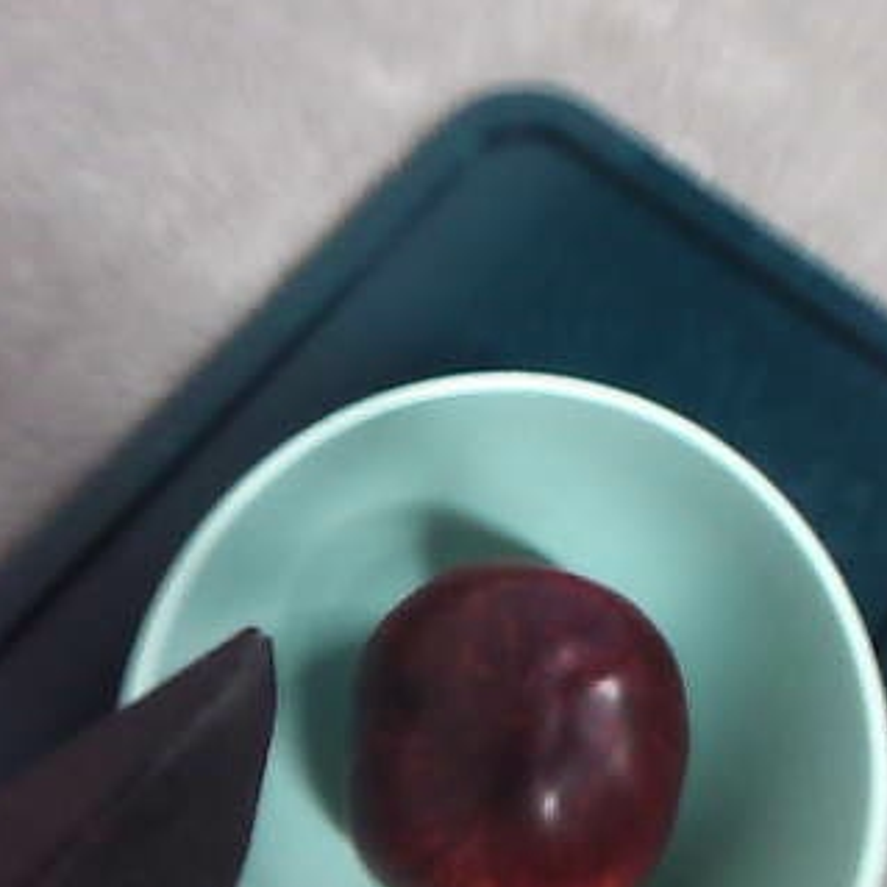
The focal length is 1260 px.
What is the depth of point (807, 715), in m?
0.226
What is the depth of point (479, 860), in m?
0.197
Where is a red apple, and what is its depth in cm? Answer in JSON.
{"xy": [518, 693], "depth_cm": 20.1}
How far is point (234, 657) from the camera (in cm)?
11.3
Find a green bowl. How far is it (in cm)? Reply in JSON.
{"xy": [482, 465], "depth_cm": 24.5}
